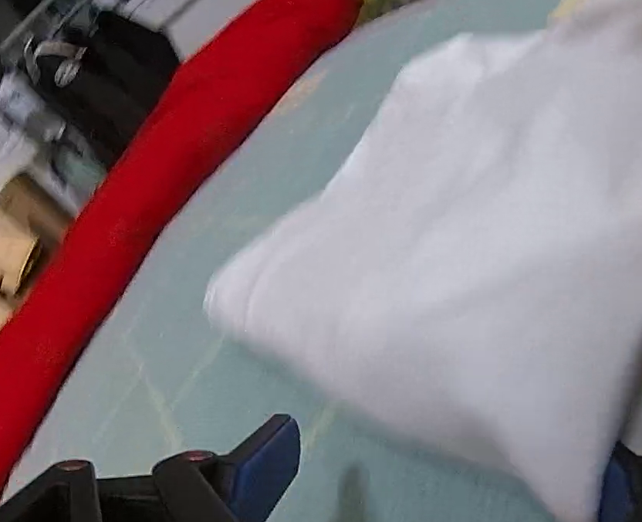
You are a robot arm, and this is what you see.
Euclidean pixel (308, 113)–the folded white garment seen at (513, 203): 49.8 centimeters.
farther from lens, pixel (156, 52) or the folded white garment seen at (513, 203): Pixel (156, 52).
pixel (221, 41) camera depth: 91.9 centimeters.
farther object (pixel (210, 107) | pixel (211, 361)): Pixel (210, 107).
